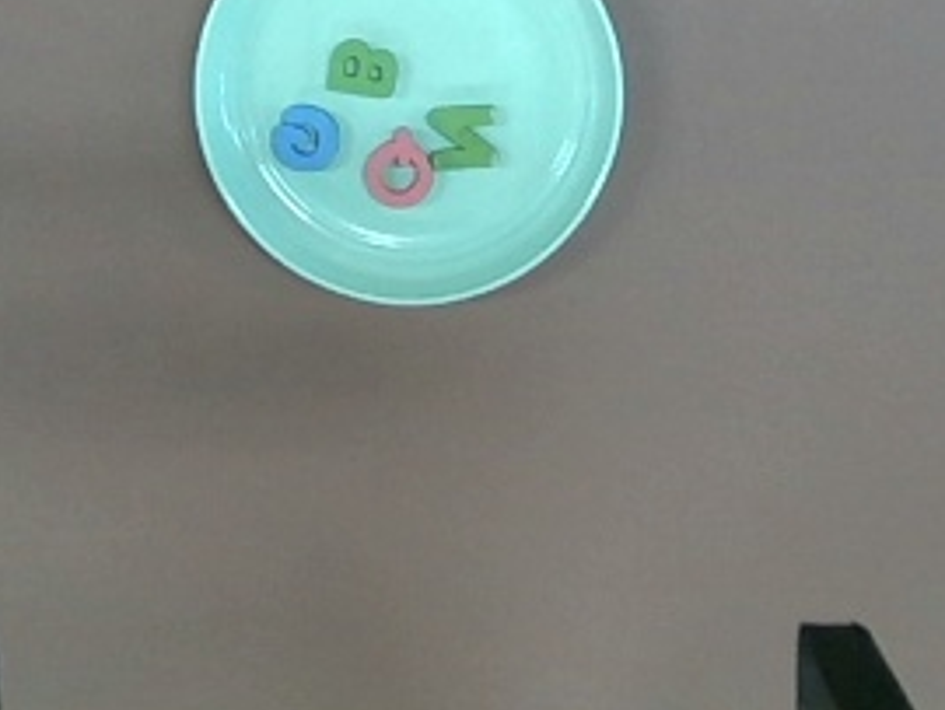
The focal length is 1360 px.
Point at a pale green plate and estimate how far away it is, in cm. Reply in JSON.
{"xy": [404, 82], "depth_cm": 64.7}
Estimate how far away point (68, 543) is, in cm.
69.5
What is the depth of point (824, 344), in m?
0.667
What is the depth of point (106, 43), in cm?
65.1
